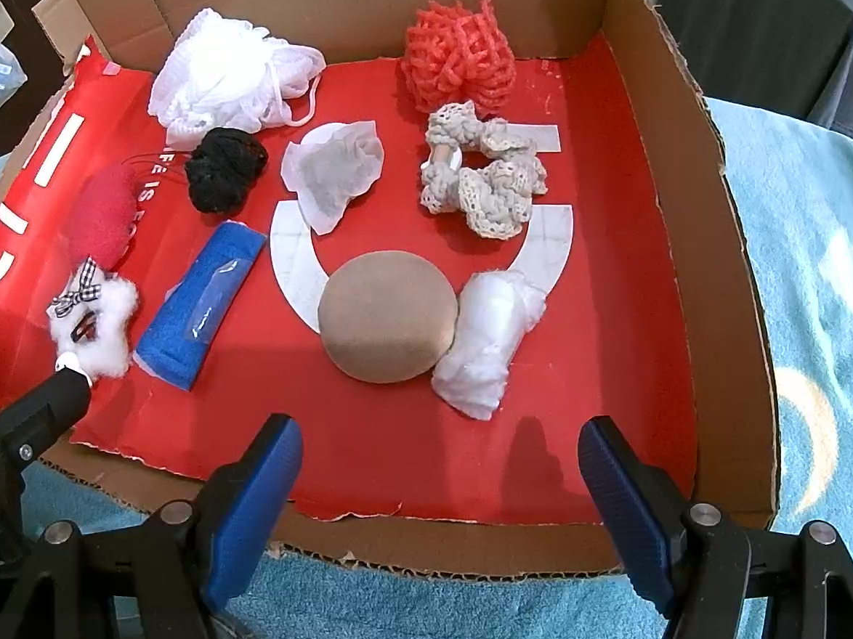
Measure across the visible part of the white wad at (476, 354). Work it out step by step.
Actual span ~ 5.2 cm
Edge pixels: (452, 407), (517, 270)
Apparent span = sqrt((517 - 452)**2 + (407 - 270)**2) = 152 px
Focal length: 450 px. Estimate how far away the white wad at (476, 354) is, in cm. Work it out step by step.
Distance = focal length * actual span / apparent span = 450 * 5.2 / 152 = 15.4 cm
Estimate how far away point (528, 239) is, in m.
0.187
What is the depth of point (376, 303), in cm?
16.9
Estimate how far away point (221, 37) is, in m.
0.184
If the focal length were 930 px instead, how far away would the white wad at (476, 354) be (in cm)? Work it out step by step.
Distance = focal length * actual span / apparent span = 930 * 5.2 / 152 = 31.8 cm
